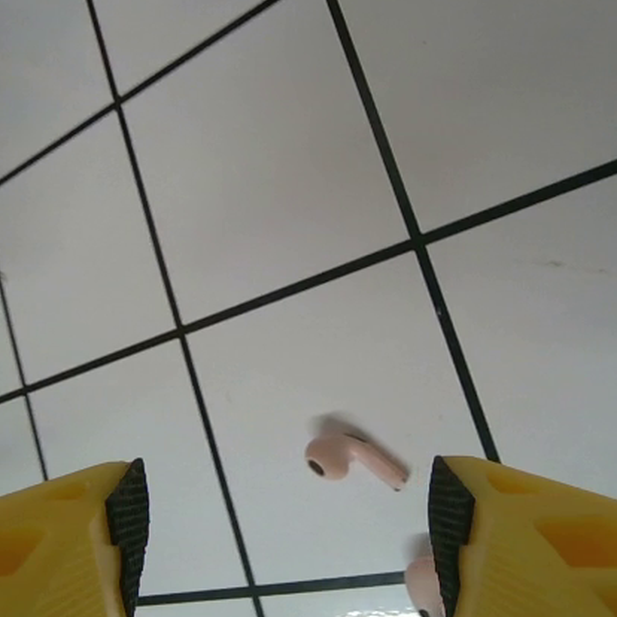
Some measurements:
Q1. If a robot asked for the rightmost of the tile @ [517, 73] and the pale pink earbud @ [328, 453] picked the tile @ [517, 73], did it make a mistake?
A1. no

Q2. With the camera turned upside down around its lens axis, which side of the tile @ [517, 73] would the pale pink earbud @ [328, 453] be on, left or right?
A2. right

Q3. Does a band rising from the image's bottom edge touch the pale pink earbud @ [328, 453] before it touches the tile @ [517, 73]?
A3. yes

